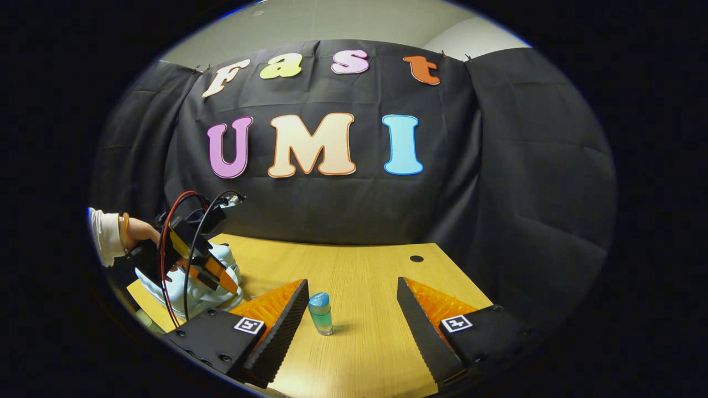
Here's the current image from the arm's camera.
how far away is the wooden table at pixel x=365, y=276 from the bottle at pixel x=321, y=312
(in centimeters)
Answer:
about 31.4 centimetres
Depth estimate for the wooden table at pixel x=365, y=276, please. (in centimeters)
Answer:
about 54.7 centimetres
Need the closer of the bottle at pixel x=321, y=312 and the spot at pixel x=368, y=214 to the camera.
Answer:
the bottle at pixel x=321, y=312
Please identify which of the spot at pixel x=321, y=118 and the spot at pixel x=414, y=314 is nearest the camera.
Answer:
the spot at pixel x=414, y=314
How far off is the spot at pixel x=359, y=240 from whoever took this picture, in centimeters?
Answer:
about 77.0 centimetres
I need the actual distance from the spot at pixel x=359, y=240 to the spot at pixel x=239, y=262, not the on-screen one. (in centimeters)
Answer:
about 52.0 centimetres
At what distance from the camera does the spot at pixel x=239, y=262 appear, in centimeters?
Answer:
about 54.8 centimetres
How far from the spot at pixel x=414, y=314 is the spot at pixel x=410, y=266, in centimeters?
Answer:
about 55.3 centimetres
